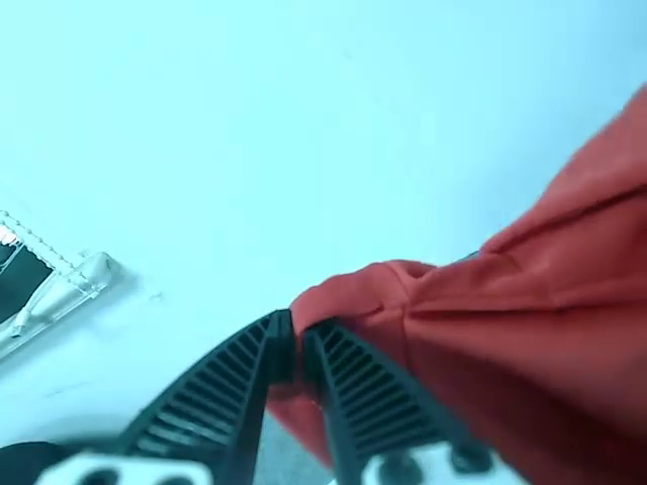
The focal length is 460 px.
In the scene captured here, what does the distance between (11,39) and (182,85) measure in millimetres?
160

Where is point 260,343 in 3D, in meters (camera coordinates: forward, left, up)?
(0.115, 0.015, -0.025)

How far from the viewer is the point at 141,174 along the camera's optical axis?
19.56 inches

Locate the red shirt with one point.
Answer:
[505,334]

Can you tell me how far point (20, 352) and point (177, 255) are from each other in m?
0.28

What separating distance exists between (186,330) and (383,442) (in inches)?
22.92

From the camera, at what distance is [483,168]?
52.2 centimetres

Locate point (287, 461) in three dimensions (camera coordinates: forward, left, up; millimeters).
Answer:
(530, 40, -252)

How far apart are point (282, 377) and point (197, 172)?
416 mm

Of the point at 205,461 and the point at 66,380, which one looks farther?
the point at 66,380

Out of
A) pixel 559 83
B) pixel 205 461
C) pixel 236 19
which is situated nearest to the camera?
pixel 205 461

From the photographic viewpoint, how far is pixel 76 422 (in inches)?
27.88

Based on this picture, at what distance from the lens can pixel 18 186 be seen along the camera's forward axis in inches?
19.47

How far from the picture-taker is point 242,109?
0.47 m

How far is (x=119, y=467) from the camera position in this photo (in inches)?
2.75

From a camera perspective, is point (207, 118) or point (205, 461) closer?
point (205, 461)

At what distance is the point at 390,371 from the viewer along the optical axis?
0.10 meters

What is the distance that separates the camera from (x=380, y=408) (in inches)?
3.53
